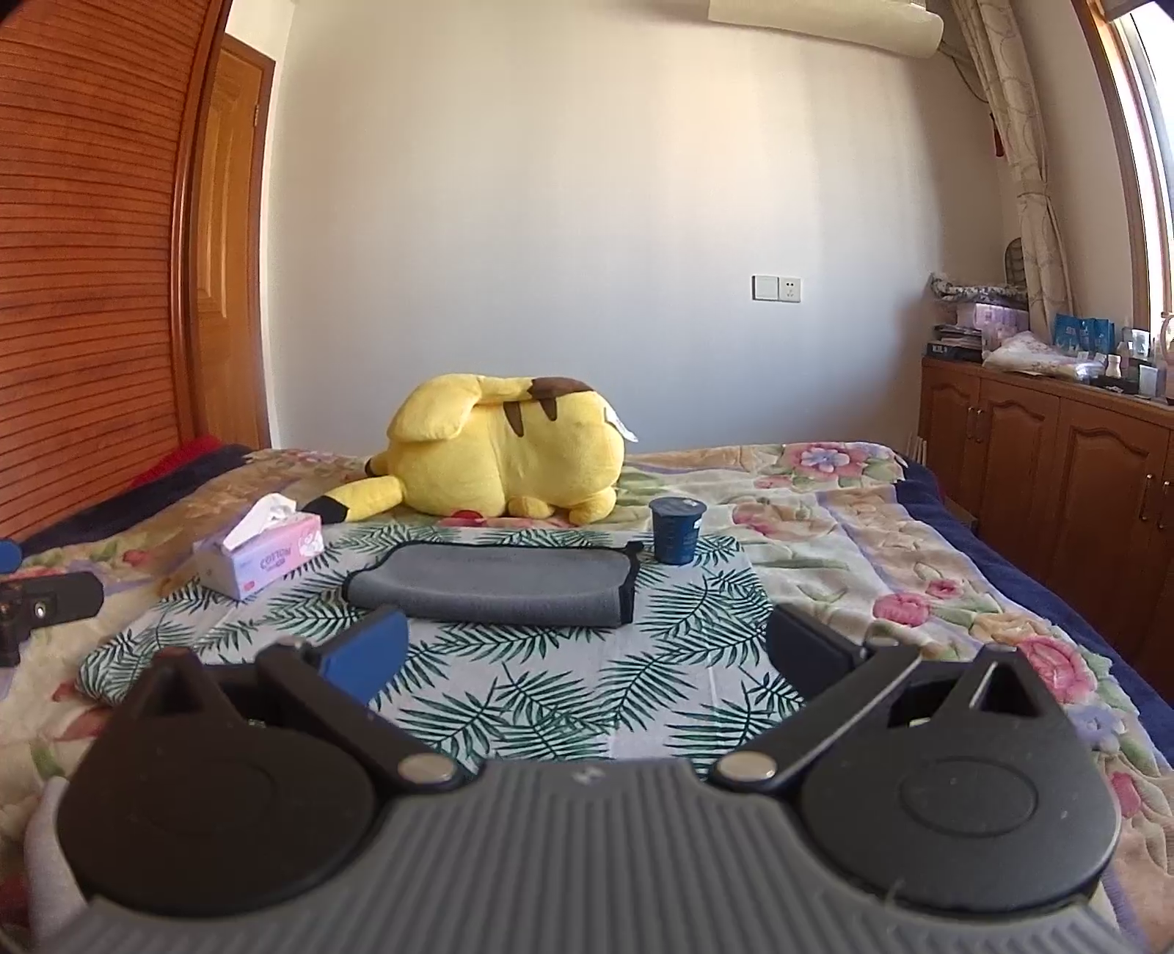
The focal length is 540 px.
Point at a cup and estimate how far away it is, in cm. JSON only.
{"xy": [674, 514], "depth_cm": 60.6}
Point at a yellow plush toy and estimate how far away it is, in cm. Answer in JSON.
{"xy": [470, 442], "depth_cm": 80.7}
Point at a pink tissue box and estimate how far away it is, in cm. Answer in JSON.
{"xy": [242, 571], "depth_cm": 49.6}
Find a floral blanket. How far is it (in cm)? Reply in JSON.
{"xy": [829, 541], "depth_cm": 71.5}
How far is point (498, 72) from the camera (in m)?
1.494
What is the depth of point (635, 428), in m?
1.832
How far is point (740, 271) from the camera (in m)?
1.649
